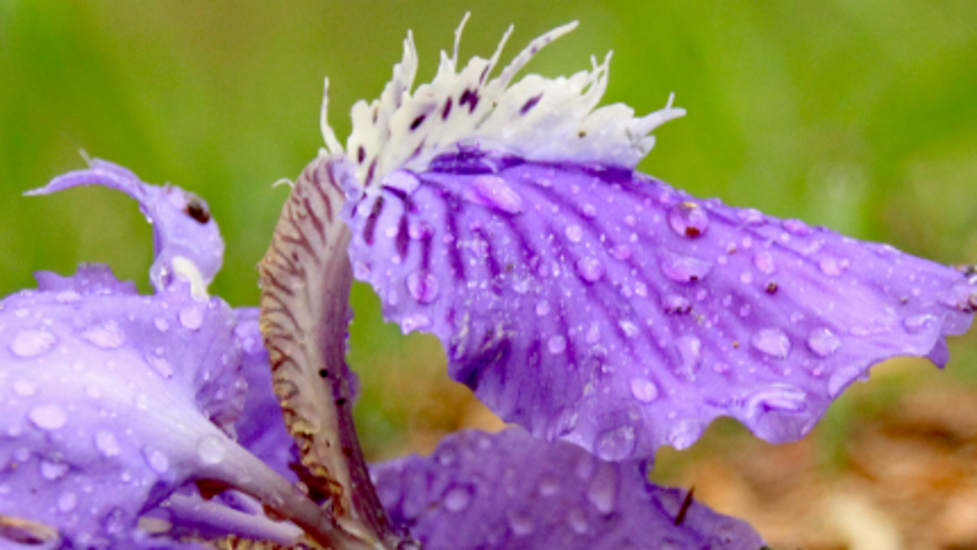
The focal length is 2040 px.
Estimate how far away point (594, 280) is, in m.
0.131
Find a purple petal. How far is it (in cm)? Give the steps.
Pixel: (641, 298)
Edges: (353, 257), (944, 346)
Size in the image = √((944 - 353)² + (346 - 257)²) = 598 px
Actual size ≈ 3.8 cm
Distance = focal length · actual size / size in the image = 2040 · 3.8 / 598 = 13.0 cm
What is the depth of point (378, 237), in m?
0.128
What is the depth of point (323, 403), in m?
0.133
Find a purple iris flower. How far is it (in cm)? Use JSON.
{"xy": [198, 471], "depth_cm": 12.5}
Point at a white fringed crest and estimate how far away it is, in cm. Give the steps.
Pixel: (489, 114)
Edges: (323, 123), (675, 107)
Size in the image = √((675 - 323)² + (123 - 107)²) = 352 px
Actual size ≈ 2.3 cm
Distance = focal length · actual size / size in the image = 2040 · 2.3 / 352 = 13.3 cm
